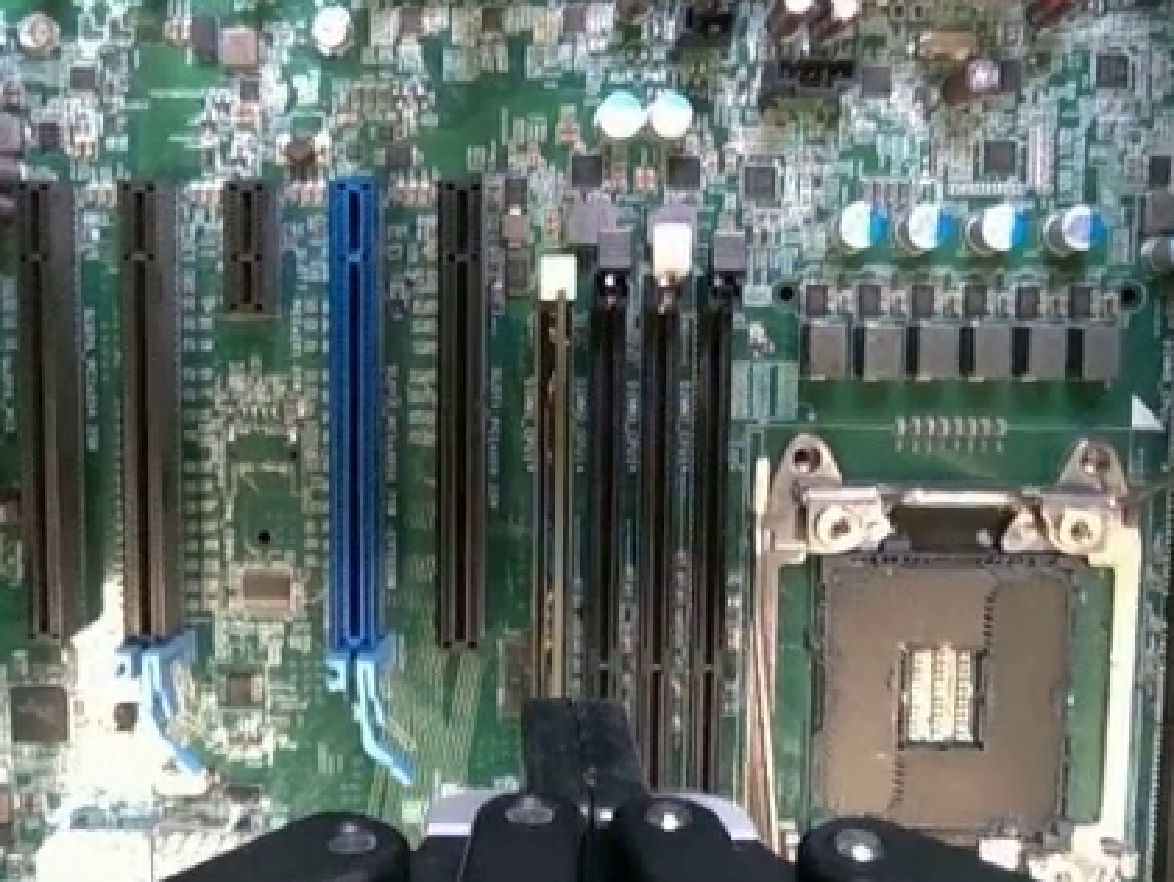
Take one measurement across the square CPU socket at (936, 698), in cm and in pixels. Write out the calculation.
True size: about 4.9 cm
Edges: (822, 695), (1067, 702)
Size in the image = sqrt((1067 - 822)^2 + (702 - 695)^2) = 245 px
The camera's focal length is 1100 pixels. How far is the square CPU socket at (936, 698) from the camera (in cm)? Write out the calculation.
Depth = focal length * true size / size in the image = 1100 * 4.9 / 245 = 22.0 cm
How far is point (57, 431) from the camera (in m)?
0.210
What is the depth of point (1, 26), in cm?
21.3
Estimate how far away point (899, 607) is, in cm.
21.5
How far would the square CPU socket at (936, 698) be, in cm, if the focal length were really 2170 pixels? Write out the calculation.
Depth = focal length * true size / size in the image = 2170 * 4.9 / 245 = 43.4 cm
